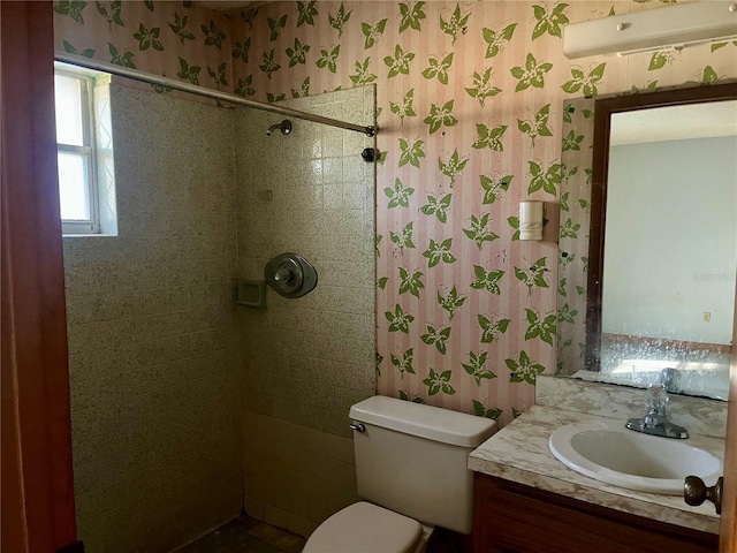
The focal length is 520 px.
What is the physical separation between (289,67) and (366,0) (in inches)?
18.0

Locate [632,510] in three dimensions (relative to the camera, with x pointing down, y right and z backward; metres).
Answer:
(0.53, 0.60, -1.19)

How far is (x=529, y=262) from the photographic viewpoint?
1773 mm

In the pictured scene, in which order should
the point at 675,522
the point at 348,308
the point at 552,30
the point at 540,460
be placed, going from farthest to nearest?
the point at 348,308, the point at 552,30, the point at 540,460, the point at 675,522

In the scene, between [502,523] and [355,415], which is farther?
[355,415]

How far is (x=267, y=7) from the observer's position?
2.33 metres

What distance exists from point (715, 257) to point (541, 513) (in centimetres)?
86

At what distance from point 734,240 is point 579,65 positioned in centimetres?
69

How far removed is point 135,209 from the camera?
2.10m

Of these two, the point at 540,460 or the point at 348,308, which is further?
the point at 348,308

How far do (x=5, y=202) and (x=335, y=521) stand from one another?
5.03 ft

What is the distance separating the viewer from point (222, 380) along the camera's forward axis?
251 centimetres

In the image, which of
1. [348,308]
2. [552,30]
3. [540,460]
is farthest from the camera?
[348,308]

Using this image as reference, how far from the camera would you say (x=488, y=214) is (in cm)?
184

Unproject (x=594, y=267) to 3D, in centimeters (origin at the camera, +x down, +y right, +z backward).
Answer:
(-3, 72, -167)

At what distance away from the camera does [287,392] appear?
7.97 ft

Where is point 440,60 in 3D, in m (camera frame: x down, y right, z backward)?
(-0.78, 0.26, -1.90)

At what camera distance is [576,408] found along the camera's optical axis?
5.59 ft

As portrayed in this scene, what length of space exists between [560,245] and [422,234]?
51 cm

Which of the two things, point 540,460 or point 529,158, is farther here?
point 529,158

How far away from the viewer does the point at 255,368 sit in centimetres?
254

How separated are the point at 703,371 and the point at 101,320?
2.05 meters

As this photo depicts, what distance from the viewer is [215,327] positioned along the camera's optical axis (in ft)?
8.07
